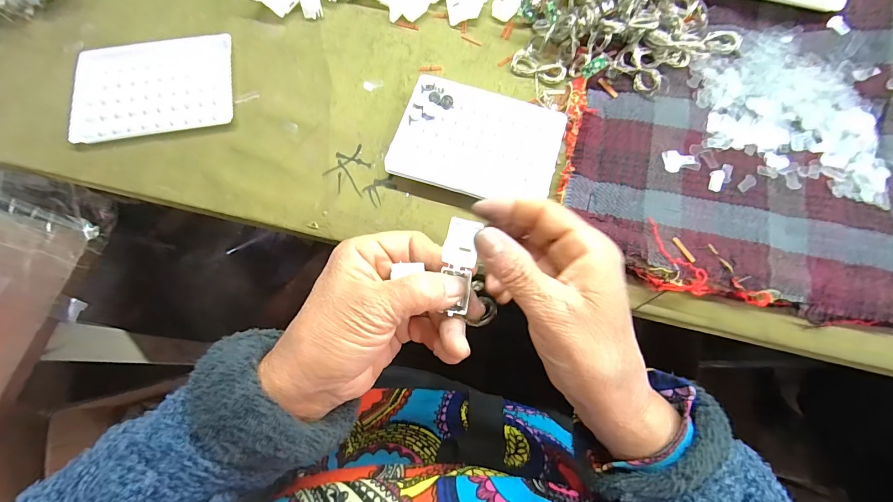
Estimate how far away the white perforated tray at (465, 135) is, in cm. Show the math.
Opposite edges: (399, 121), (555, 164)
Actual span ≈ 13.5 cm
Apparent span = √((555 − 399)² + (164 − 121)²) = 162 px
Focal length ≈ 380 px
Depth = focal length × actual span ÷ apparent span = 380 × 13.5 ÷ 162 = 31.7 cm
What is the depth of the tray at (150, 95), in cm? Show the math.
Opposite edges: (71, 98), (232, 77)
Actual span ≈ 14.0 cm
Apparent span = √((232 − 71)² + (98 − 77)²) = 162 px
Depth = focal length × actual span ÷ apparent span = 380 × 14.0 ÷ 162 = 32.8 cm
